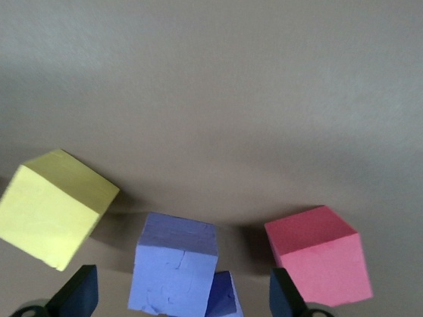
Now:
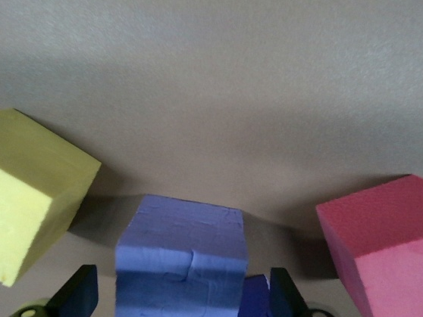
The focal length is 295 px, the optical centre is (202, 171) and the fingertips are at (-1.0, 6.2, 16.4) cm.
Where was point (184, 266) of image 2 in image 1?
[178, 259]
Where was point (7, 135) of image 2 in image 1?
[63, 170]
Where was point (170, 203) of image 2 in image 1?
[167, 219]
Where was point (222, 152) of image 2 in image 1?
[203, 185]
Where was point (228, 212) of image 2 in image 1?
[206, 226]
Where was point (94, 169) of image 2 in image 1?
[114, 193]
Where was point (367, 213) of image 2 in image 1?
[293, 229]
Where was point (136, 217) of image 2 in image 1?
[146, 227]
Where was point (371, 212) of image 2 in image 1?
[295, 228]
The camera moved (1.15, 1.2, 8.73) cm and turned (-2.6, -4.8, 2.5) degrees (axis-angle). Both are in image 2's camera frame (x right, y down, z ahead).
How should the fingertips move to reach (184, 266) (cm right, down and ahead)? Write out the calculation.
Match in image 1: (178, 259)
Lens distortion: small
Without the rotation = (178, 259) rotated by (2.6, 4.8, -2.5) degrees = (206, 245)
Disparity in x = 206 − 184 = 22 px
Pixels from centre = 206 − 202 = 4 px
Depth = (focal length × move right − pixels from centre × move ahead) / disparity = (295 × 1.15 − 4 × 8.73) / 22 = (339.25 − 34.92) / 22 = 304.33 / 22 = 13.8 cm
Right of the camera = (x − centre x) × depth / focal length = (184 − 202) × 13.8 / 295 = -0.8 cm
Down from the camera = (y − centre y) × depth / focal length = (266 − 171) × 13.8 / 295 = 4.4 cm
From the fingertips = (right, down, depth) − fingertips = (-0.8, 4.4, 13.8) − (-1.0, 6.2, 16.4) = (0.2, -1.8, -2.6) cm
Is that point where the fingertips would close? no
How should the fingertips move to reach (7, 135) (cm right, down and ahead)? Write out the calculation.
Match in image 1: (63, 170)
Lens distortion: small
Without the rotation = (63, 170) rotated by (2.6, 4.8, -2.5) degrees = (92, 162)
Disparity in x = 92 − 7 = 85 px
Pixels from centre = 92 − 202 = -110 px
Depth = (focal length × move right − pixels from centre × move ahead) / disparity = (295 × 1.15 − (-110) × 8.73) / 85 = (339.25 − (-960.3)) / 85 = 1299.55 / 85 = 15.3 cm
Right of the camera ≈ -10.3 cm
Down from the camera ≈ -1.9 cm
From the fingertips = (right, down, depth) − fingertips = (-10.3, -1.9, 15.3) − (-1.0, 6.2, 16.4) = (-9.3, -8.1, -1.1) cm
Is that point where the fingertips would close? no
